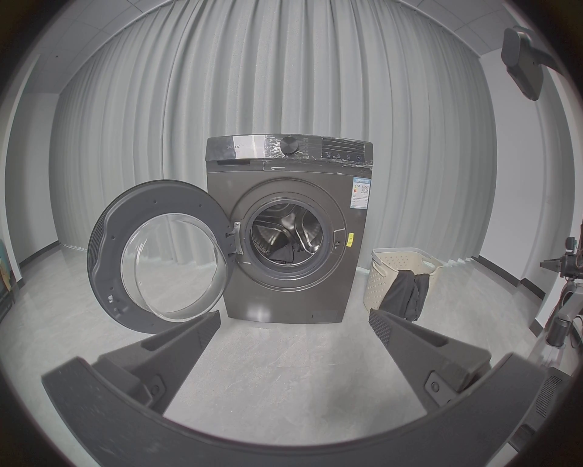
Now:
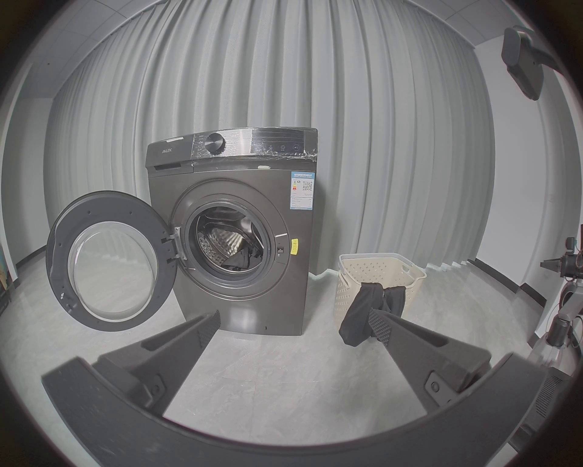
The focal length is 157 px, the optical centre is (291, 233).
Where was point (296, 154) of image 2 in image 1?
[359, 163]
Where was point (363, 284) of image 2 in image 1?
[400, 271]
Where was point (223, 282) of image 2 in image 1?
[276, 275]
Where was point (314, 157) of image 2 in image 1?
[372, 166]
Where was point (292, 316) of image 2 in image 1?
[337, 304]
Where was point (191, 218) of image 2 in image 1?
[255, 214]
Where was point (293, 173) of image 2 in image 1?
[355, 178]
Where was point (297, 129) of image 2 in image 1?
[358, 142]
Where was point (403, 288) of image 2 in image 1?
[427, 275]
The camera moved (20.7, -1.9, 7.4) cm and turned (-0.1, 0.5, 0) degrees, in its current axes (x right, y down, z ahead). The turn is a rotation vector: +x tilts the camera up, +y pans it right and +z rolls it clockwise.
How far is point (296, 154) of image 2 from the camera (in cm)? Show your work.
In image 1: (359, 163)
Lens distortion: too large to triangulate
Depth by eye ≈ 40.4 cm
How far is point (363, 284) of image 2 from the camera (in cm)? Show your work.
In image 1: (400, 271)
Lens distortion: too large to triangulate
Depth by eye ≈ 51.8 cm
